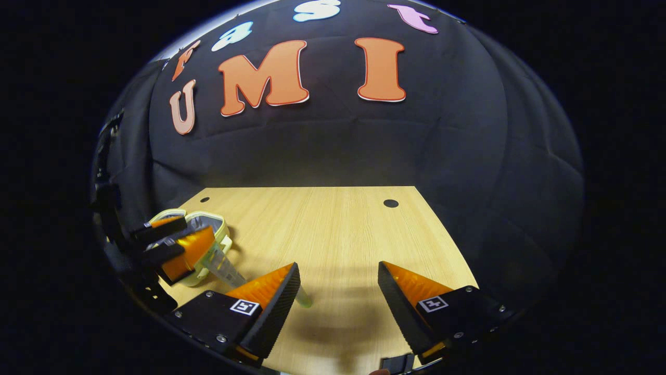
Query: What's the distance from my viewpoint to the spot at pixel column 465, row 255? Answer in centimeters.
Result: 50.1 cm
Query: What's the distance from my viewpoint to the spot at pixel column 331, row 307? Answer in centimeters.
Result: 23.7 cm
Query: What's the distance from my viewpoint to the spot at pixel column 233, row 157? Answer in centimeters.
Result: 59.9 cm
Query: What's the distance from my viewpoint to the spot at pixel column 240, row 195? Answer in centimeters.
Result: 64.6 cm
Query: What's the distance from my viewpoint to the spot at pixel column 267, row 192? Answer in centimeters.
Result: 65.3 cm
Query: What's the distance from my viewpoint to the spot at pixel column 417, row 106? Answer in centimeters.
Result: 43.5 cm
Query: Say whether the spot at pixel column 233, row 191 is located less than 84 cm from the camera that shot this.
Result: Yes
